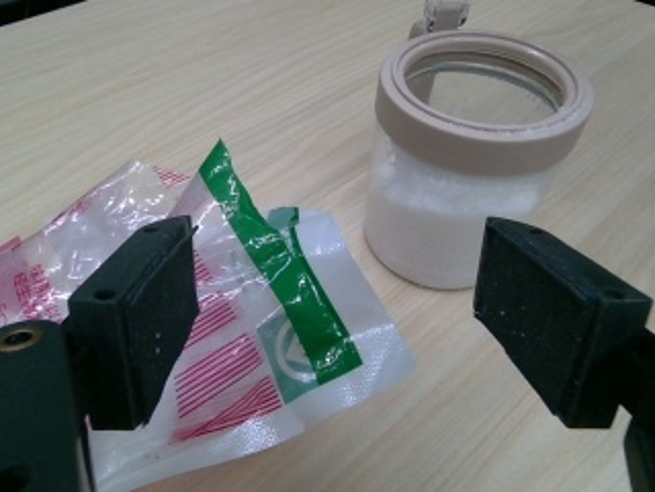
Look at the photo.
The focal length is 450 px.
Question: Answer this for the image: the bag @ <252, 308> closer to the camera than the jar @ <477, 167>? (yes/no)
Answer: yes

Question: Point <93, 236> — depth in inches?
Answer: That's 5.6 inches.

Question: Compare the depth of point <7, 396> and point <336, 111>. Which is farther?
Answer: It would be point <336, 111>.

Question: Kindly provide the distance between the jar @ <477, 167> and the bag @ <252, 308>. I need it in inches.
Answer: roughly 3.8 inches

